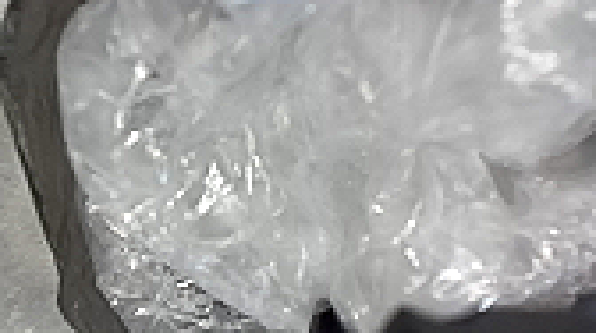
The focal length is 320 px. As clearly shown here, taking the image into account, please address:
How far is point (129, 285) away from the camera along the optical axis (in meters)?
0.17

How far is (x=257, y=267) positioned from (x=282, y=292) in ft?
0.05

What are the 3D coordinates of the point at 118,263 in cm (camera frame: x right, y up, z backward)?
(-9.3, -5.1, -16.7)

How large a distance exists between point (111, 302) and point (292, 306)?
10.8cm

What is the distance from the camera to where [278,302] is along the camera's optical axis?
0.454 ft

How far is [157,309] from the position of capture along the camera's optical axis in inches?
6.78

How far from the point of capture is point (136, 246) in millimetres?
157

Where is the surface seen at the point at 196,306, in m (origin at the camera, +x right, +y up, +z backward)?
(-0.054, -0.075, -0.172)

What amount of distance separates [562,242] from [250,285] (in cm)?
12.9

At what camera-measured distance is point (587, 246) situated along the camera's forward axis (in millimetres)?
126

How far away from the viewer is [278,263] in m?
0.14

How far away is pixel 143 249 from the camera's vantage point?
6.13 inches

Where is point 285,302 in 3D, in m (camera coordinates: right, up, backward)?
(-0.005, -0.058, -0.138)

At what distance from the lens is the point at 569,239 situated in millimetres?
127

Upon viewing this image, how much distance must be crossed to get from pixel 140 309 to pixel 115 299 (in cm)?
1.5

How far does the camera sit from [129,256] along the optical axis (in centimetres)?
16.5
